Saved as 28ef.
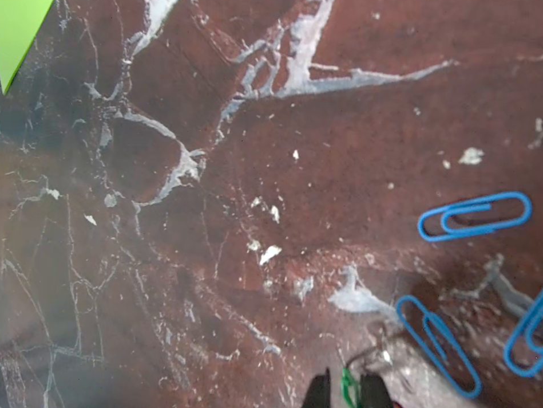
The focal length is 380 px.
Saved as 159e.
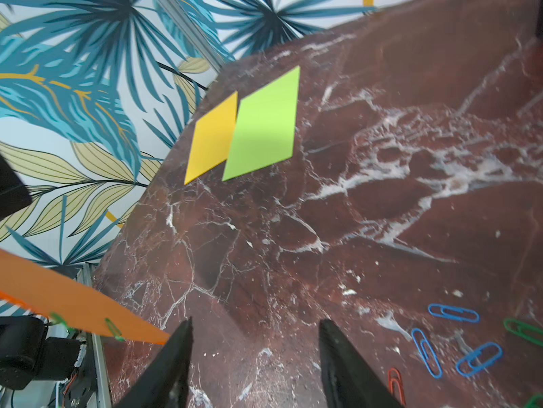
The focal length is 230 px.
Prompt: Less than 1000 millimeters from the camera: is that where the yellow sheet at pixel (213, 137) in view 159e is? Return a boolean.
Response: True

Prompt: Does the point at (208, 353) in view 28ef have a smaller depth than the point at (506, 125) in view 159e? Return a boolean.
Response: True

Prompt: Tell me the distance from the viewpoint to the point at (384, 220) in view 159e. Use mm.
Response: 234

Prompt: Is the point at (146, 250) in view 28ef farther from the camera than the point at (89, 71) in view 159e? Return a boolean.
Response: False

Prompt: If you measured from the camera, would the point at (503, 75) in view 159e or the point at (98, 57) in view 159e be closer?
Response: point at (503, 75) in view 159e

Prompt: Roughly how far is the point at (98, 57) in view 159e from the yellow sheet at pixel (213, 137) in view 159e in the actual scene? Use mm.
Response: 383

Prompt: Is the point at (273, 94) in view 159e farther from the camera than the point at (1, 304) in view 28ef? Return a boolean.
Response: True

